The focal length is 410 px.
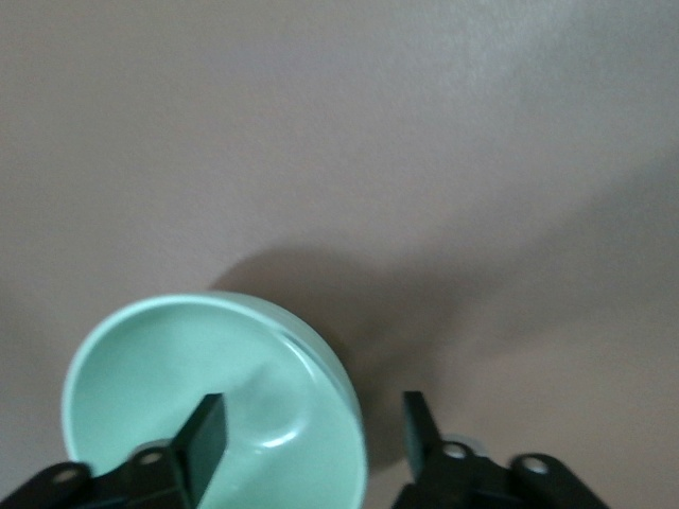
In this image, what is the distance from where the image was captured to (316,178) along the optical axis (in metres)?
0.20

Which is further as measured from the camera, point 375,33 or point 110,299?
point 110,299

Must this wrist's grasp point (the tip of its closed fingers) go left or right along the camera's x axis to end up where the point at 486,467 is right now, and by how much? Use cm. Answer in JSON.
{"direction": "right", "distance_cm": 5.0}

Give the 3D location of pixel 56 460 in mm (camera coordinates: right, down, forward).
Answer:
(-175, 126, 250)

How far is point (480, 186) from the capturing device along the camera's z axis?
0.605 ft

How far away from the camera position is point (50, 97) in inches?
8.25

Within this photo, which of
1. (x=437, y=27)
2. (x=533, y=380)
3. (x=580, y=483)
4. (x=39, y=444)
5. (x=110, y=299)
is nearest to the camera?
(x=580, y=483)

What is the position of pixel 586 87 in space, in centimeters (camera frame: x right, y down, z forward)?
(10.2, -7.1, 17.0)

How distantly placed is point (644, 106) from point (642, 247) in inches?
2.34

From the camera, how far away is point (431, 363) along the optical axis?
20.3cm

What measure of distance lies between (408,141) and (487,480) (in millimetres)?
137

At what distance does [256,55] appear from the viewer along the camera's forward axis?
18.9 centimetres

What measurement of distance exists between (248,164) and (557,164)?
141mm

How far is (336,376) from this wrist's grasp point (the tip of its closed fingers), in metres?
0.02

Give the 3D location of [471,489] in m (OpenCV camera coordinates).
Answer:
(0.031, 0.056, 0.097)

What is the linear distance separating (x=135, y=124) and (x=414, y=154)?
13.9 centimetres

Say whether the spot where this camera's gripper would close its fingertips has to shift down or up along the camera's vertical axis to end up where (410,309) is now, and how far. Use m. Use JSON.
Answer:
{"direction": "up", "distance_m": 0.034}

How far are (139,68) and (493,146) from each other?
0.567ft

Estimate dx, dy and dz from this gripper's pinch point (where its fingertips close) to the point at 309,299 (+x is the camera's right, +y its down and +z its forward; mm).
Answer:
(-6, -38, 43)

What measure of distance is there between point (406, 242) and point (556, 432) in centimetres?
11.9

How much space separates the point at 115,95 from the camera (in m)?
0.20

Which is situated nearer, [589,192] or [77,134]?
[589,192]

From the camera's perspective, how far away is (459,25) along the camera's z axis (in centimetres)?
17.4

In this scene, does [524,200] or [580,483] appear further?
[524,200]

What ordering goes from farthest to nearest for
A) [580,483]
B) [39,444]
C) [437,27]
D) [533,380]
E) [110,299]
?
1. [39,444]
2. [110,299]
3. [533,380]
4. [437,27]
5. [580,483]

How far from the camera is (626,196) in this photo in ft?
0.58

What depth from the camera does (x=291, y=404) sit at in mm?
205
